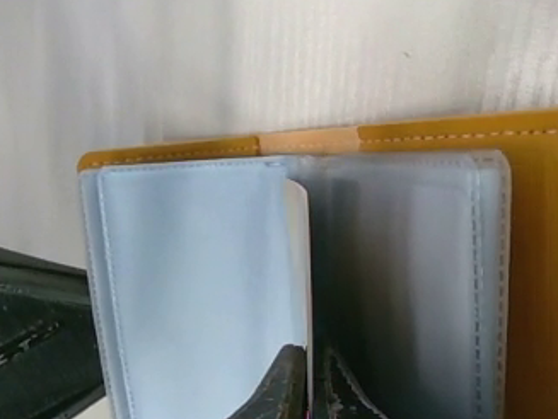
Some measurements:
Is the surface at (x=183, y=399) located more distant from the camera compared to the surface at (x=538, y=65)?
Yes.
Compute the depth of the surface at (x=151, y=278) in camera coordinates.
17.6 cm.
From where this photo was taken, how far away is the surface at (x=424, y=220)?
11.0 cm.
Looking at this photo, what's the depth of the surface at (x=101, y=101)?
23.1 cm.
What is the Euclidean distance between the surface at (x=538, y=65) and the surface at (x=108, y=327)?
12.8 cm.
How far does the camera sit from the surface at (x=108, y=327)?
18.3 cm.
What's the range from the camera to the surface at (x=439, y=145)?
11.6 cm.
